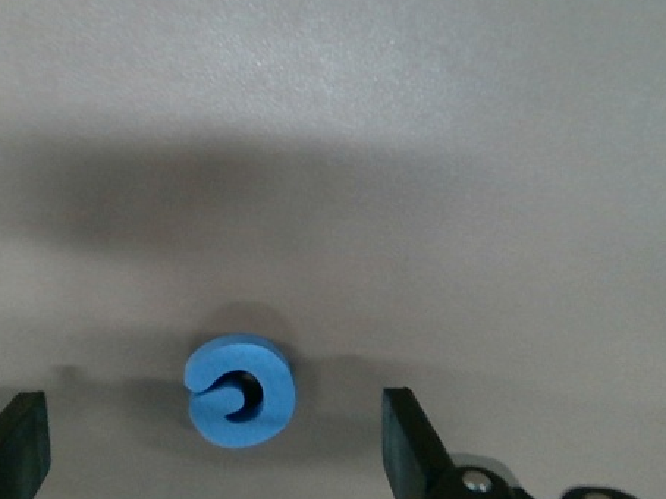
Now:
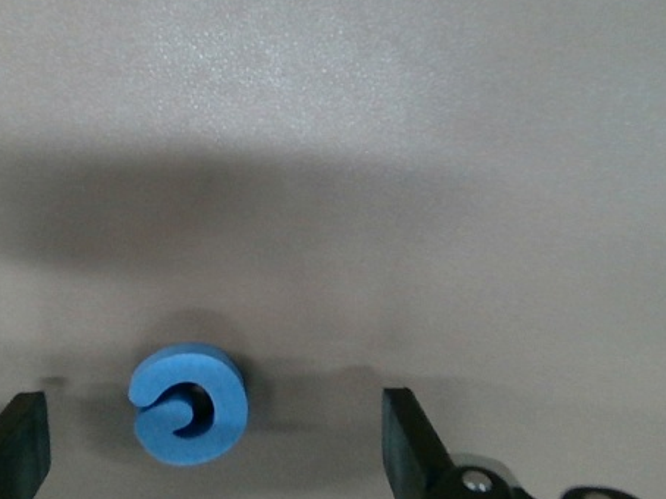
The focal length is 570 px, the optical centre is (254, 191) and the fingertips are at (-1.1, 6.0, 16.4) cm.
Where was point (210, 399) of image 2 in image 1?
[260, 386]
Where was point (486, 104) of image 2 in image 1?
[494, 99]
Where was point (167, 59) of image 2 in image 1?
[183, 50]
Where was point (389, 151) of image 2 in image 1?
[400, 143]
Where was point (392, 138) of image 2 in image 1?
[403, 130]
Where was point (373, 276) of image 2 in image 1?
[390, 268]
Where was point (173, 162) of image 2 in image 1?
[192, 149]
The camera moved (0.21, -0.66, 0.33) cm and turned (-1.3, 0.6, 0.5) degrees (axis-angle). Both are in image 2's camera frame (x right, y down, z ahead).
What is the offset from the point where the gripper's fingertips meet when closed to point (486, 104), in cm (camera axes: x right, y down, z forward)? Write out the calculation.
Match in image 1: (494, 99)
Lens distortion: small
With the camera's turn undone = (494, 99) rotated by (1.3, -0.6, -0.5) degrees = (487, 84)
Disparity in y = 84 - 104 = -20 px
Pixels from centre = 84 - 191 = -107 px
Depth = (focal length * move down - pixels from centre * move ahead) / disparity = (570 * (-0.66) - (-107) * 0.33) / (-20) = (-376.2 - (-35.31)) / (-20) = -340.89 / (-20) = 17.0 cm
Right of the camera = (x - centre x) * depth / focal length = (486 - 254) * 17.0 / 570 = 6.9 cm
Down from the camera = (y - centre y) * depth / focal length = (104 - 191) * 17.0 / 570 = -2.6 cm
From the fingertips = (right, down, depth) - fingertips = (6.9, -2.6, 17.0) - (-1.1, 6.0, 16.4) = (8.0, -8.6, 0.6) cm
If I closed now, would that point be between the fingertips? no
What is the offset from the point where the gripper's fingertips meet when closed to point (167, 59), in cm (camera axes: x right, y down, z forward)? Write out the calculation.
Match in image 1: (183, 50)
Lens distortion: small
With the camera's turn undone = (183, 50) rotated by (1.3, -0.6, -0.5) degrees = (175, 37)
Disparity in y = 37 - 59 = -22 px
Pixels from centre = 37 - 191 = -154 px
Depth = (focal length * move down - pixels from centre * move ahead) / disparity = (570 * (-0.66) - (-154) * 0.33) / (-22) = (-376.2 - (-50.82)) / (-22) = -325.38 / (-22) = 14.8 cm
Right of the camera = (x - centre x) * depth / focal length = (167 - 254) * 14.8 / 570 = -2.3 cm
Down from the camera = (y - centre y) * depth / focal length = (59 - 191) * 14.8 / 570 = -3.4 cm
From the fingertips = (right, down, depth) - fingertips = (-2.3, -3.4, 14.8) - (-1.1, 6.0, 16.4) = (-1.2, -9.4, -1.6) cm
If I closed now, would that point be between the fingertips? no
